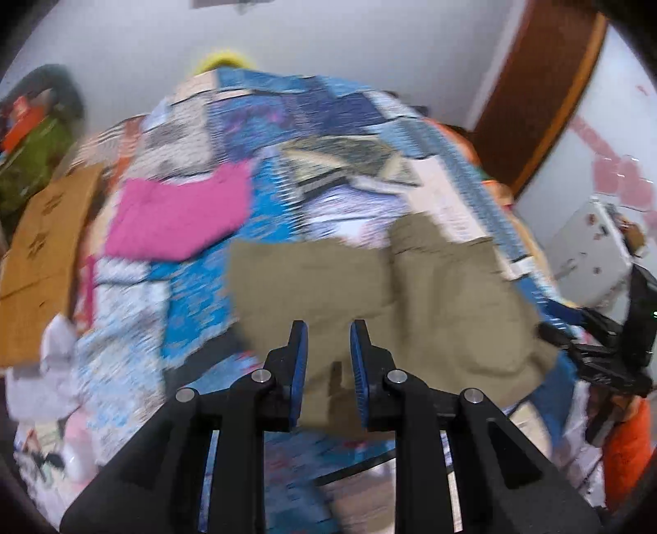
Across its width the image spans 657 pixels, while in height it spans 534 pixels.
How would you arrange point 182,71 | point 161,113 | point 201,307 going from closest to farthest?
point 201,307, point 161,113, point 182,71

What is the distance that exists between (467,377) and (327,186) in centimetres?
27.1

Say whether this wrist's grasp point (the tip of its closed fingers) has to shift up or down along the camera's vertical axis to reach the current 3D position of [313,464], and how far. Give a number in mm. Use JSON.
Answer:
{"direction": "down", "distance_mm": 105}

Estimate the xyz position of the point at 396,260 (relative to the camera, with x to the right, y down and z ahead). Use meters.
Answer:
(0.058, -0.004, 0.220)

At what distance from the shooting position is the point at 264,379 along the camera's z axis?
0.074 metres

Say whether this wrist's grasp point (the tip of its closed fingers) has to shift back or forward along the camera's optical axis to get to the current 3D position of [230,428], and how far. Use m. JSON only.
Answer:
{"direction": "back", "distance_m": 0.078}

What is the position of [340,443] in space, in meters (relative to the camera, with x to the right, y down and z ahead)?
(0.007, 0.126, 0.147)

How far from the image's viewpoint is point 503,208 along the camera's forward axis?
1.477 feet

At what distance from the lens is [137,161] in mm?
385

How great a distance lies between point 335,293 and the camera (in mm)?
201

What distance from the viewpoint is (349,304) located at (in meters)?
0.196

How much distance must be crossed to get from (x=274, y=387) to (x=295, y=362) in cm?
1.5

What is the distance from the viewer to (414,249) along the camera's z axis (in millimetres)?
220

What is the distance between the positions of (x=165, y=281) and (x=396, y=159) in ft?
1.454

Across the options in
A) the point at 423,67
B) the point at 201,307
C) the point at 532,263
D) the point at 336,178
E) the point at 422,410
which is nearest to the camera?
the point at 422,410

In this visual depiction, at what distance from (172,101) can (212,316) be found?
0.608 m

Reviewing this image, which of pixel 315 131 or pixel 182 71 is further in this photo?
pixel 182 71

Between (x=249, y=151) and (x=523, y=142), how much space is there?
2.176m

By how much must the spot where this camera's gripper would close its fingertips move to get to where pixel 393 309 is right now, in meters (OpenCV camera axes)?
(0.050, 0.001, 0.064)

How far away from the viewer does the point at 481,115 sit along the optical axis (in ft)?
5.682

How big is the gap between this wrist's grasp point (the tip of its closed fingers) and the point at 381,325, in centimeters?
6.9

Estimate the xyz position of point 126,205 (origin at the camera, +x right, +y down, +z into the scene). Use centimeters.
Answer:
(-35.2, -10.3, 32.2)

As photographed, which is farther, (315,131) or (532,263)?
(315,131)

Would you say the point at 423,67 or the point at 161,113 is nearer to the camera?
the point at 161,113

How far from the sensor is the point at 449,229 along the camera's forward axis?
378 millimetres

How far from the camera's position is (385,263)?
235mm

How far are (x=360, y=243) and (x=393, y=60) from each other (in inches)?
68.12
